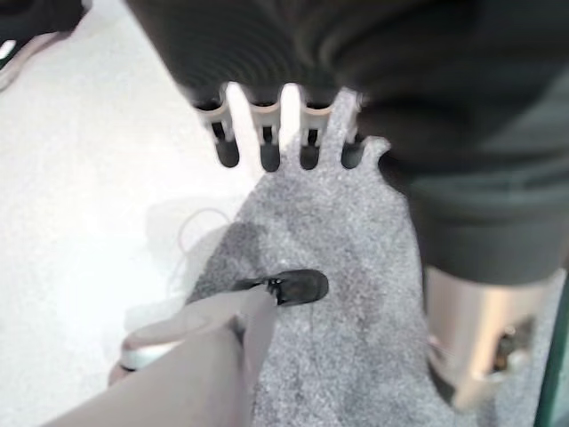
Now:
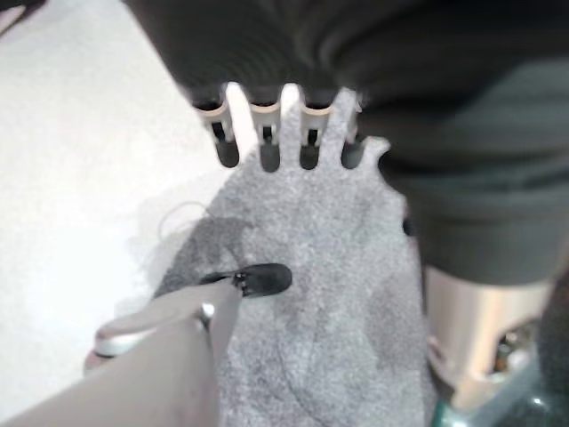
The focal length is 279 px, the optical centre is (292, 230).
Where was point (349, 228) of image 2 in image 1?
[389, 231]
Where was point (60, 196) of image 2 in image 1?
[94, 202]
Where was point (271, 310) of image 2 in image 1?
[307, 319]
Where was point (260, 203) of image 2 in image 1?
[292, 206]
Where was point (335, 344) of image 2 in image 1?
[378, 359]
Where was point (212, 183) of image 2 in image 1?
[244, 187]
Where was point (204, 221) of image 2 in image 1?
[235, 225]
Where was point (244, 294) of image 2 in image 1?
[278, 302]
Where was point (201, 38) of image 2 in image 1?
on the gripper
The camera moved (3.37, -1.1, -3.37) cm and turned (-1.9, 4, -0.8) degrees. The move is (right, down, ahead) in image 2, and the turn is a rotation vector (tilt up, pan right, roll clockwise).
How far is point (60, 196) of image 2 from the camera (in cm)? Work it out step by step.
Same point in image 1: (94, 202)
Lens distortion: small
Corrected for the turn = (94, 202) rotated by (1.9, -4, 0.8) degrees = (63, 188)
Disparity in y = 188 - 196 = -8 px, too small to triangulate
Estimated depth ≈ 59.2 cm
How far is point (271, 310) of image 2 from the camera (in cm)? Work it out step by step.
Same point in image 1: (307, 319)
Lens distortion: small
Corrected for the turn = (307, 319) rotated by (1.9, -4, 0.8) degrees = (286, 309)
Disparity in x = 286 - 271 = 15 px
Pixels from centre = 286 - 292 = -6 px
Depth = (focal length · move right - pixels from centre · move ahead) / disparity = (279 · 3.37 - (-6) · (-3.37)) / 15 = (940.23 - 20.22) / 15 = 920.01 / 15 = 61.3 cm
